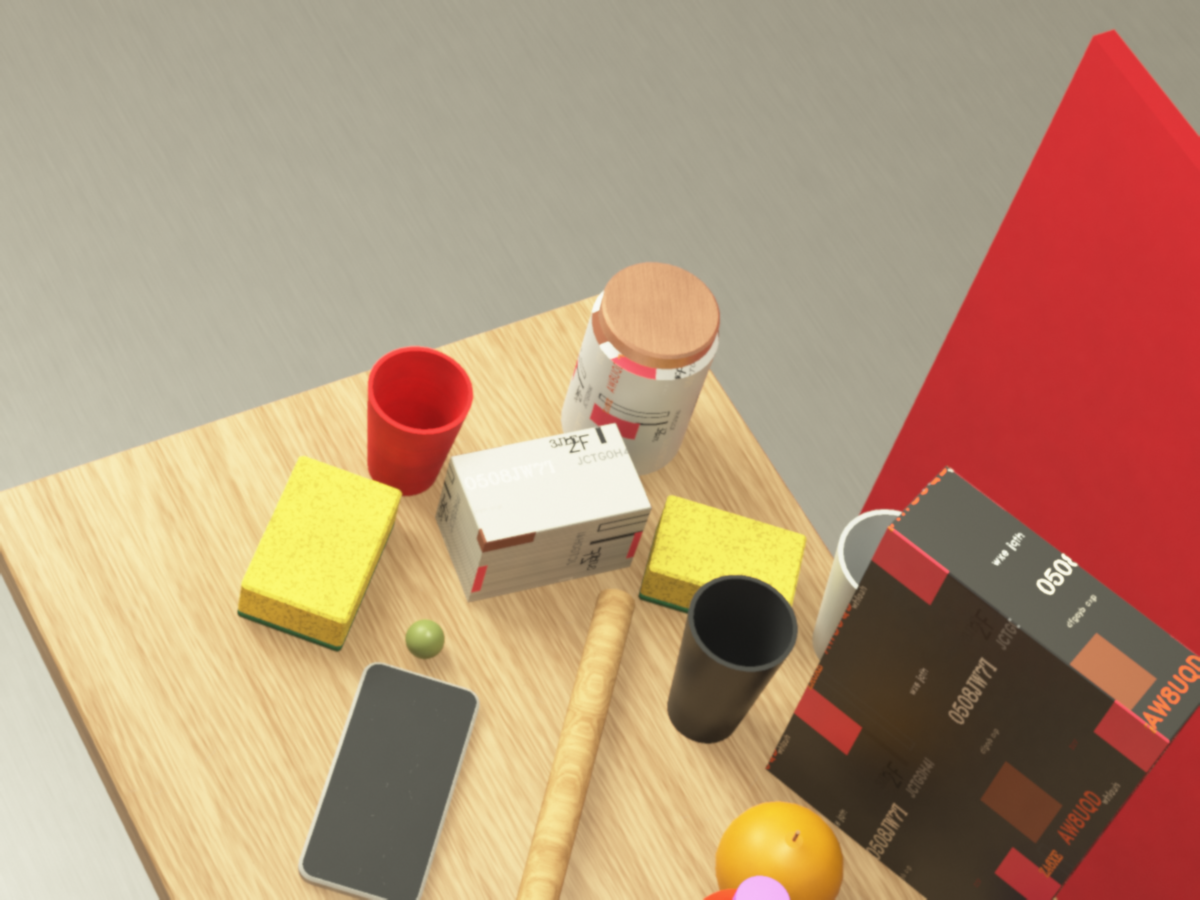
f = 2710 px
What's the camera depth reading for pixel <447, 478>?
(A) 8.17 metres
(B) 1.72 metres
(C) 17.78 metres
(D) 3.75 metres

(B) 1.72 metres

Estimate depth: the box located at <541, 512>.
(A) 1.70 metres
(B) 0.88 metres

(A) 1.70 metres

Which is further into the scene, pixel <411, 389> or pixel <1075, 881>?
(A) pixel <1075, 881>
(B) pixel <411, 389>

(A) pixel <1075, 881>

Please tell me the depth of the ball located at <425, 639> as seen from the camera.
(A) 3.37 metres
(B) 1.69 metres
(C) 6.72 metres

(B) 1.69 metres

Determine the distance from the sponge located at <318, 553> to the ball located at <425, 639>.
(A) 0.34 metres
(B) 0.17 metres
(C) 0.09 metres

(C) 0.09 metres

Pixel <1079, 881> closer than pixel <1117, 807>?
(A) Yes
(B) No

(B) No

